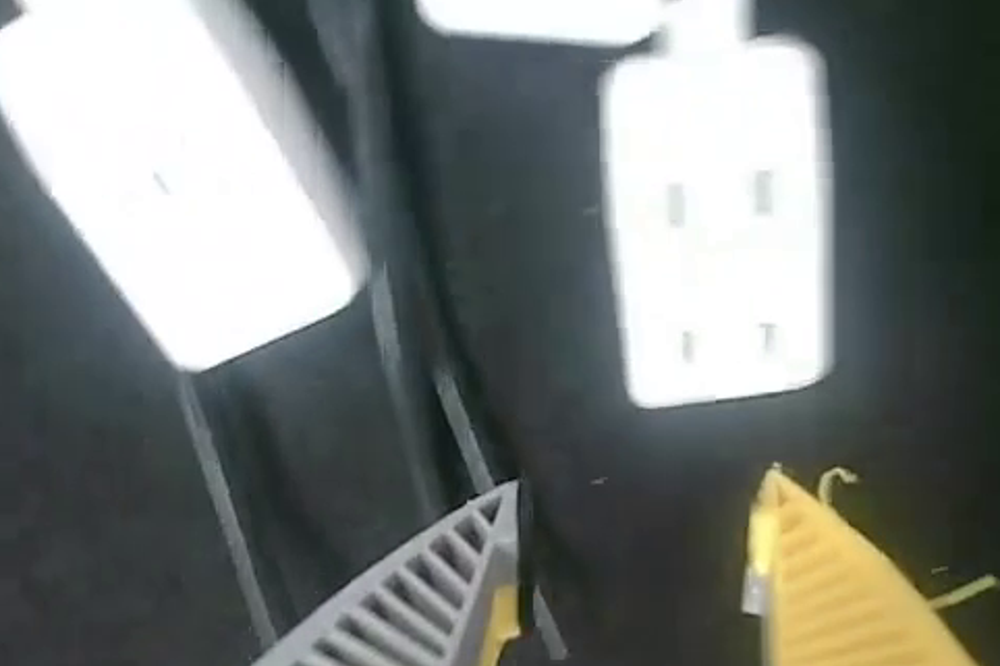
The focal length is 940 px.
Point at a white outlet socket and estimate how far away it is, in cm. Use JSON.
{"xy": [723, 229], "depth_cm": 14.4}
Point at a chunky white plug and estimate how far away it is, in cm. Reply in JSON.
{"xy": [175, 169], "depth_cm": 12.4}
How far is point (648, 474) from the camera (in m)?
0.168
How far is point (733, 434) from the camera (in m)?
0.165
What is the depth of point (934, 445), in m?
0.167
